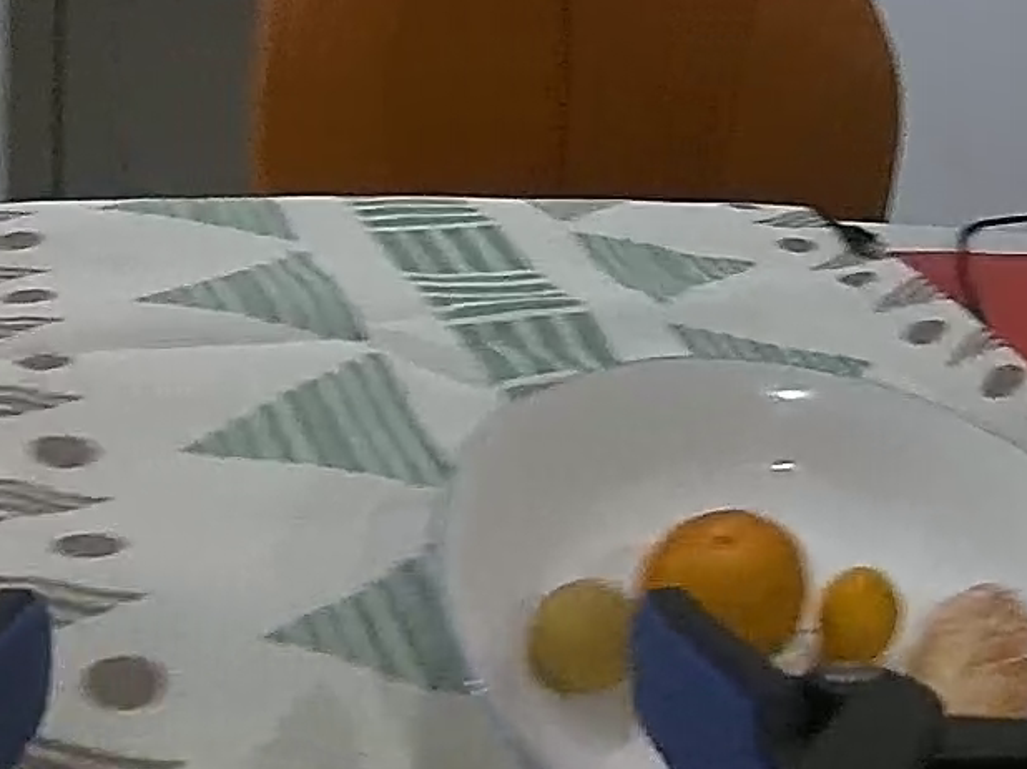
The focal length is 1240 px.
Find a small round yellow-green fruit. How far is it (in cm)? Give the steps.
Location: (574, 635)
Edges: (579, 580), (579, 693)
Span in pixels = 693 - 580 = 113 px
Actual span ~ 2.6 cm
Depth = focal length * actual span / span in pixels = 1240 * 2.6 / 113 = 28.5 cm
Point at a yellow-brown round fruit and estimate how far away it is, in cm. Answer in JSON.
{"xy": [740, 568], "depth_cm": 27.5}
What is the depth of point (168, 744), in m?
0.258
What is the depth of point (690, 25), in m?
0.811
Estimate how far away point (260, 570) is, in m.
0.308
